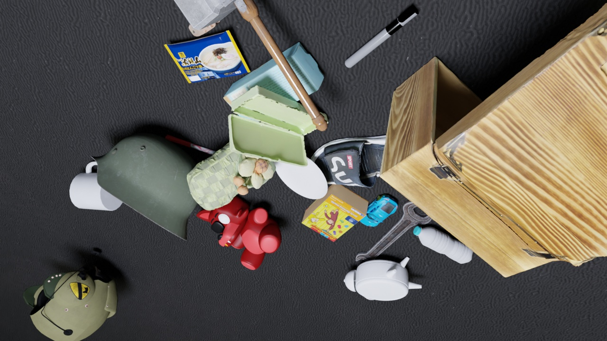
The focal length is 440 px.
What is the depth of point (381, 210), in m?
0.922
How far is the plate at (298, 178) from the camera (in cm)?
90.5
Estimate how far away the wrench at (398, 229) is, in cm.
99.5
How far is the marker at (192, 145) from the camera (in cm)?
95.0
